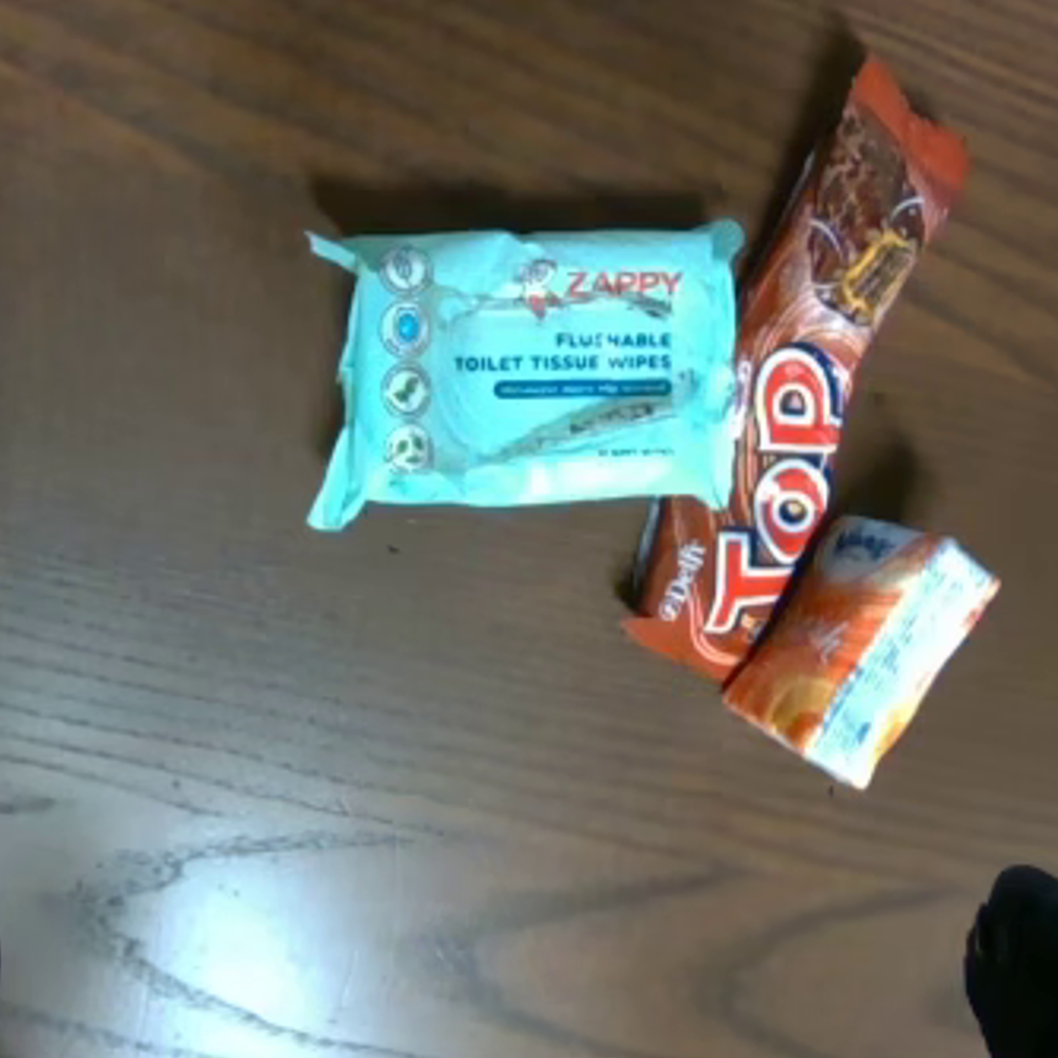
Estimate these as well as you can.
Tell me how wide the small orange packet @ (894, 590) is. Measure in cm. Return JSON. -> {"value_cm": 4.6}
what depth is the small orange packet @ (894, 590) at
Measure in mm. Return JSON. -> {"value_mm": 285}
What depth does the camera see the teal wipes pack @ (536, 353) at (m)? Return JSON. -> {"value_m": 0.274}
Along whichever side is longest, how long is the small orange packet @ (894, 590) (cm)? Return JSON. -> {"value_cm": 7.0}
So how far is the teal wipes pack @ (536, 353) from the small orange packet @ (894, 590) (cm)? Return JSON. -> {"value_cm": 11.9}
